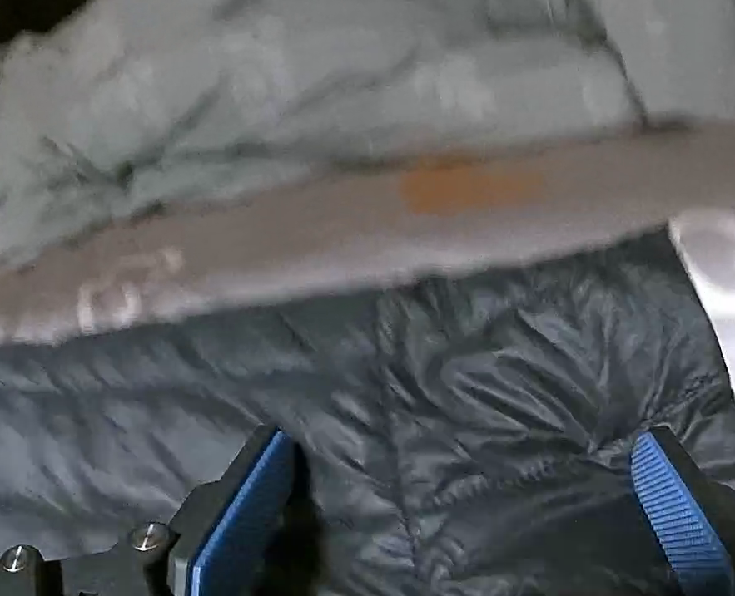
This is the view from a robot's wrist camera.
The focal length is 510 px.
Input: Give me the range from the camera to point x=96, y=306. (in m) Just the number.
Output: 0.427
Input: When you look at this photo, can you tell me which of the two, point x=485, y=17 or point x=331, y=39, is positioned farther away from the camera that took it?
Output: point x=485, y=17
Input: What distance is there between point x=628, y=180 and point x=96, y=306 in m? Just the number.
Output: 0.485
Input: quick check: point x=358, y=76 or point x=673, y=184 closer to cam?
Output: point x=673, y=184
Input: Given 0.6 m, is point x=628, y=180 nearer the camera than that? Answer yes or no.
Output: yes
